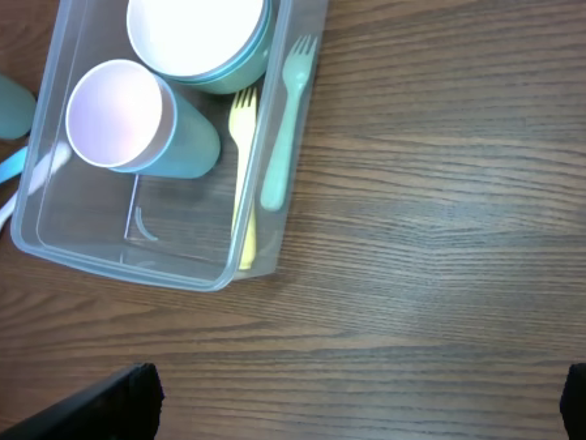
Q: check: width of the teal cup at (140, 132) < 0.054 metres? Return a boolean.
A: False
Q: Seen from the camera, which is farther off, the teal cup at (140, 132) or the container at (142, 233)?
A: My answer is the container.
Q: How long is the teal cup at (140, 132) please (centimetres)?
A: Best guess, 11.6 centimetres.
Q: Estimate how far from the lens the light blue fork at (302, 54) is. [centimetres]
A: 32.0 centimetres from the camera.
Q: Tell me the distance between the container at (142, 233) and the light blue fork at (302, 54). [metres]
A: approx 0.223 metres
